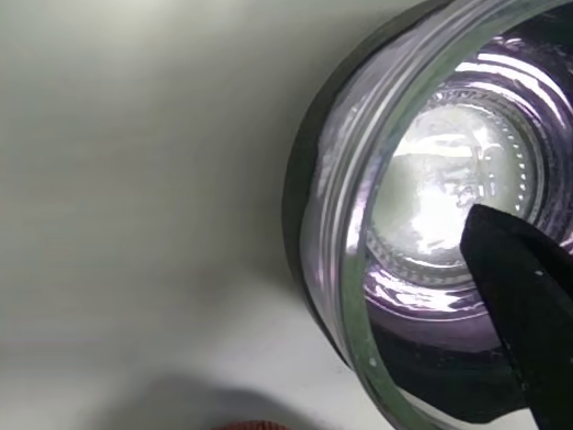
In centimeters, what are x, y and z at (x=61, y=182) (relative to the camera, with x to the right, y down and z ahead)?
(-4.4, -0.6, 13.3)

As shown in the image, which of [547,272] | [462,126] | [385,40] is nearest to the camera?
[547,272]

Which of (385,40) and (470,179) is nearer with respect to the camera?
(385,40)

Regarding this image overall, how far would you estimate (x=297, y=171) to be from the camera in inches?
5.38

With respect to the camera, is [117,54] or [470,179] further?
[470,179]

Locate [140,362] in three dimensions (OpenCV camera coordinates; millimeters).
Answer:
(-31, 31, 144)

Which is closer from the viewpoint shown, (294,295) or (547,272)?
(547,272)

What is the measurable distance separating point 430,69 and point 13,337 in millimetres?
93

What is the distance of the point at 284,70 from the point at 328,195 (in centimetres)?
4.7

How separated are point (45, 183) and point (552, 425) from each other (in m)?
0.09

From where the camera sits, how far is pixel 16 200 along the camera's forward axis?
13.1cm

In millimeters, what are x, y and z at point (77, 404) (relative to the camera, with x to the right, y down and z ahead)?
(-44, 40, 142)

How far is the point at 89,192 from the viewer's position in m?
0.14

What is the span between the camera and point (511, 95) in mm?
149

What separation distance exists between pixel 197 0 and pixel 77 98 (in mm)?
29

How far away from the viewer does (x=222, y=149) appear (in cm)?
14.0

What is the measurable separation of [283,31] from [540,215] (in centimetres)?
6.5

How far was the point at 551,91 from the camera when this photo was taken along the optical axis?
0.14 m

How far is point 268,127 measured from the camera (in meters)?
0.14

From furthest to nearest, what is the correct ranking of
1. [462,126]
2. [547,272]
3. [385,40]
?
[462,126], [385,40], [547,272]

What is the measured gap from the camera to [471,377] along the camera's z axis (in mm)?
145

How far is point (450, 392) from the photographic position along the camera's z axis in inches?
5.52
